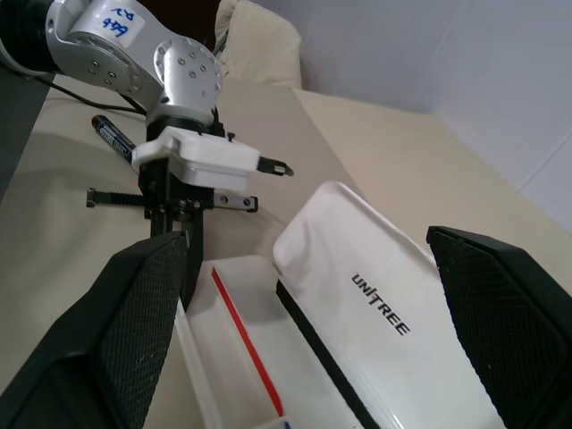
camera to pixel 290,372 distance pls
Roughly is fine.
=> 252 millimetres
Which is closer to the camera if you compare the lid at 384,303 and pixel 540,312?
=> pixel 540,312
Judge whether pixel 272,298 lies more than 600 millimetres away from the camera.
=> no
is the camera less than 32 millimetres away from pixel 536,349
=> no
